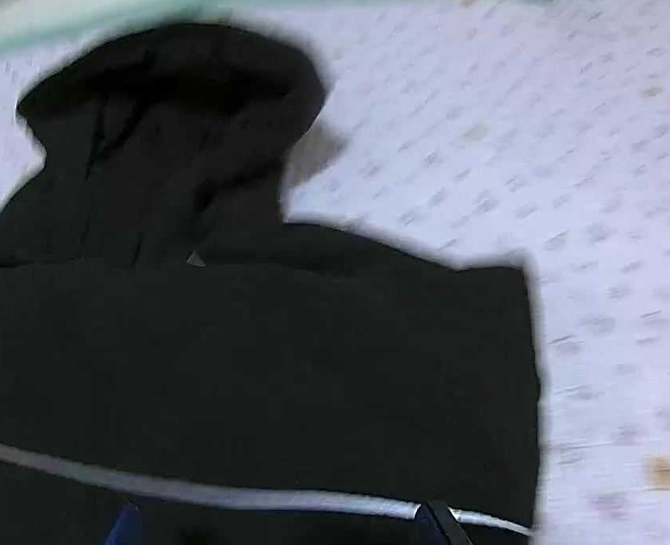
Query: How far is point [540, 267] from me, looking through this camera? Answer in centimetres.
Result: approx. 26.4 centimetres
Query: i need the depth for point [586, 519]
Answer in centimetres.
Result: approx. 15.7 centimetres
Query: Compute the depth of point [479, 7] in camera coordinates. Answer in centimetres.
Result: approx. 54.3 centimetres
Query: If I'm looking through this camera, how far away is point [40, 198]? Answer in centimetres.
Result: approx. 28.9 centimetres
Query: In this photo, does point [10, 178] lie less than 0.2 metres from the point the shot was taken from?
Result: no
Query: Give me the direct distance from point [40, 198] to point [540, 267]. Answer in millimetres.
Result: approx. 319 millimetres
